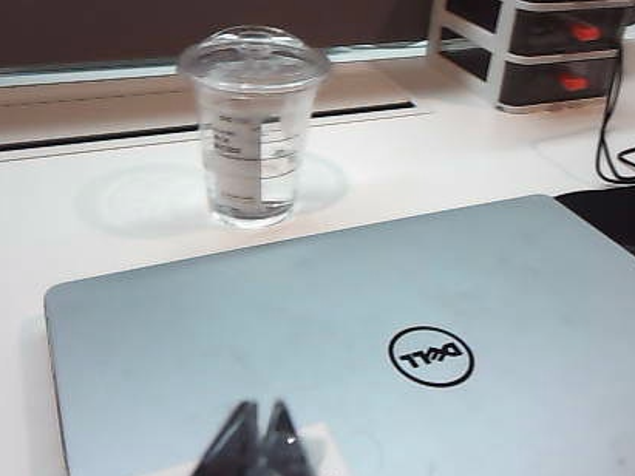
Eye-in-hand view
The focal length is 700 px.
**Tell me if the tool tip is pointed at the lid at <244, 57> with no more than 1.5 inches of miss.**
No.

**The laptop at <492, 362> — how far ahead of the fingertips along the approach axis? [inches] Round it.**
7 inches.

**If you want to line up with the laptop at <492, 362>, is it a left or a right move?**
Right.

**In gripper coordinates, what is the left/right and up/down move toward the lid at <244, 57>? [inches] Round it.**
2 inches to the left and 3 inches down.

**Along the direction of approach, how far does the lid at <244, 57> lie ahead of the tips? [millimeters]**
343 millimeters.

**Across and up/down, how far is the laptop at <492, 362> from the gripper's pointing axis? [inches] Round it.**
3 inches to the right and 7 inches down.

